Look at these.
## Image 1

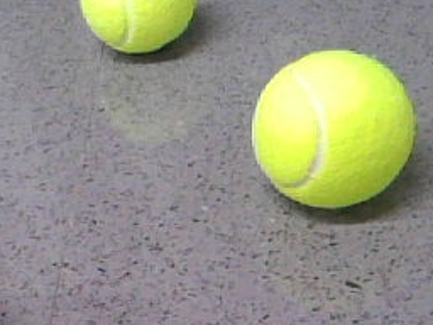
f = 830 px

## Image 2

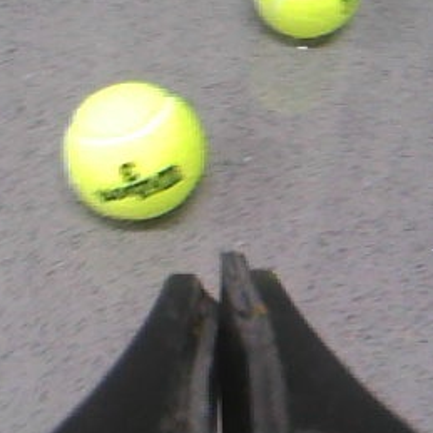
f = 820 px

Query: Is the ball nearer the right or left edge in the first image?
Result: right
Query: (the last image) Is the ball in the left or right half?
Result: left
